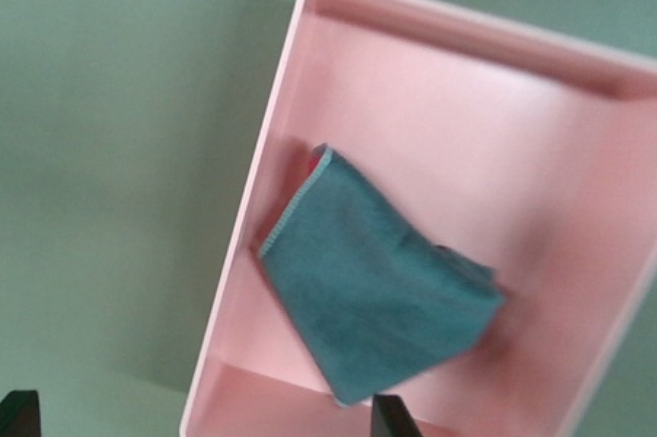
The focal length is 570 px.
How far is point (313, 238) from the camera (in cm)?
42.6
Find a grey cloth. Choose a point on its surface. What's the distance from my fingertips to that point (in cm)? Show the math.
Where the fingertips would meet: pixel (211, 407), depth ≈ 16.4 cm
Grey cloth: pixel (382, 302), depth ≈ 43.1 cm
Forward = object depth - fingertip depth = 43.1 - 16.4 = 26.7 cm
Right of the fingertips ≈ 11.3 cm
Down from the fingertips ≈ 1.7 cm
Straight-line distance = sqrt(forward^2 + right^2 + down^2) = sqrt(26.7^2 + 11.3^2 + 1.7^2) = 29.0 cm
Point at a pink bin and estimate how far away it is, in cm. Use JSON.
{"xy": [547, 155], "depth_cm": 40.7}
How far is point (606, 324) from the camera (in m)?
0.345
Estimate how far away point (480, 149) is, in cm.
41.2
